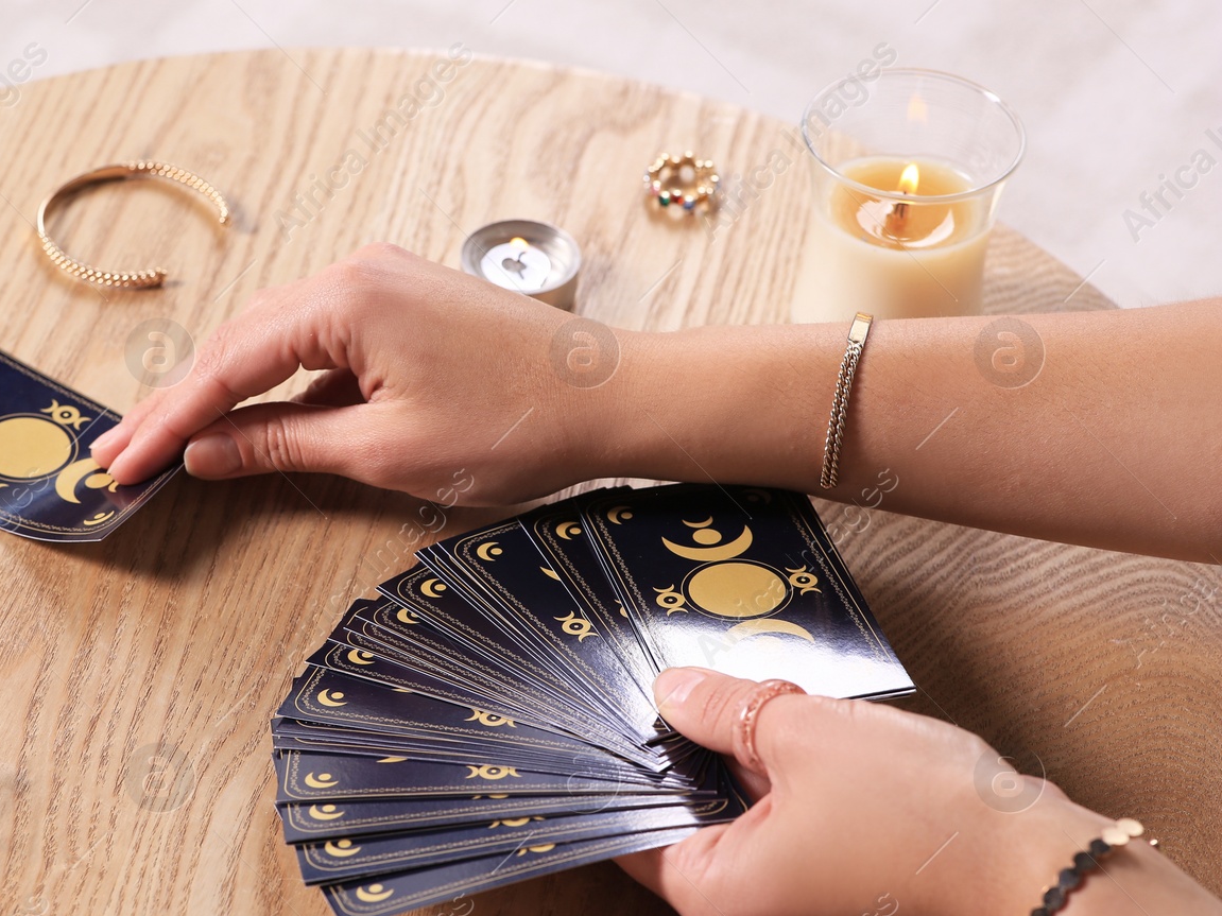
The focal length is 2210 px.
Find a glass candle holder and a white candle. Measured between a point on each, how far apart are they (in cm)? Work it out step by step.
Glass candle holder: pixel (904, 194), depth: about 67.9 cm
White candle: pixel (893, 245), depth: about 69.1 cm
Gap across the image: about 1.4 cm
Depth gap = 69.1 - 67.9 = 1.2 cm
Straight-line distance = sqrt(gap across the image^2 + depth gap^2) = sqrt(1.4^2 + 1.2^2) = 1.8 cm
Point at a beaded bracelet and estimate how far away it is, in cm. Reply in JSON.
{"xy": [1061, 899], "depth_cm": 54.2}
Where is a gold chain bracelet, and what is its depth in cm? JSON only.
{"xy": [108, 177], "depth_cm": 76.1}
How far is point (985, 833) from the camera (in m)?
0.551
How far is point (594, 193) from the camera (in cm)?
75.8
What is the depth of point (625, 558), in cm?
63.6
